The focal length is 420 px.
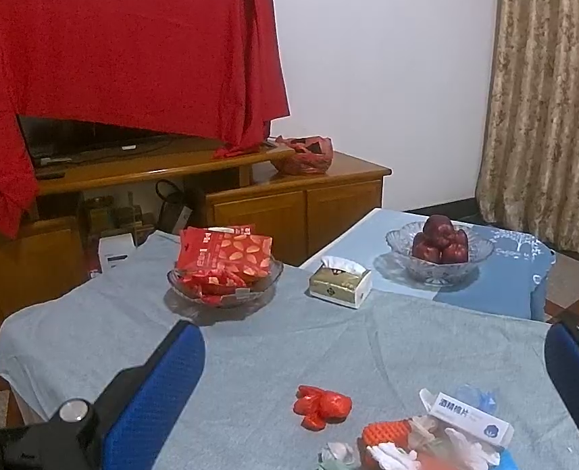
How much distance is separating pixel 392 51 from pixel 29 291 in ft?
6.922

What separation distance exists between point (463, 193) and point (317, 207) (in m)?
1.537

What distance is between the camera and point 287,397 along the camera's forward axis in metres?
0.643

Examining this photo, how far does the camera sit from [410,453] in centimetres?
45.6

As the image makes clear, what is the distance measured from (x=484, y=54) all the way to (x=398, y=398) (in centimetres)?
262.7

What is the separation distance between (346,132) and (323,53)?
44.9cm

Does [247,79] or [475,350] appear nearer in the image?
[475,350]

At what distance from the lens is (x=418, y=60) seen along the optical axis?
2211 millimetres

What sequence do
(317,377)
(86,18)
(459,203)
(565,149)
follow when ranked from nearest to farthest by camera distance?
(317,377) → (86,18) → (565,149) → (459,203)

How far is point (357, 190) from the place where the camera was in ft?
5.815

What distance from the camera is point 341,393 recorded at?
0.645 metres

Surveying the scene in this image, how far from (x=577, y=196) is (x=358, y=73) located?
153.0cm

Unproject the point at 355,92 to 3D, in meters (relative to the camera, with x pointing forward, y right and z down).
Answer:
(2.101, 0.332, -0.756)

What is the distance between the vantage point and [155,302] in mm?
933

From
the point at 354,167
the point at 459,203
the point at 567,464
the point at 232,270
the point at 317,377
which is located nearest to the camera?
the point at 567,464

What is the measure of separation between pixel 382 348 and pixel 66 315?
2.364ft

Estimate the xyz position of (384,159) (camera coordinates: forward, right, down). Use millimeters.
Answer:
(2339, 547, -442)

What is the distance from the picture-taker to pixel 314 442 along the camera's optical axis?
549 millimetres

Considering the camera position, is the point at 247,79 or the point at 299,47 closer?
the point at 247,79

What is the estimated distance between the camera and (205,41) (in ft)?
4.574

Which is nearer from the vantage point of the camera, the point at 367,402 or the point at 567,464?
the point at 567,464

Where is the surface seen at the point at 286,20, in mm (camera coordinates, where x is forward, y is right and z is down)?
(1787, -52, -1006)

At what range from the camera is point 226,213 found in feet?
5.038
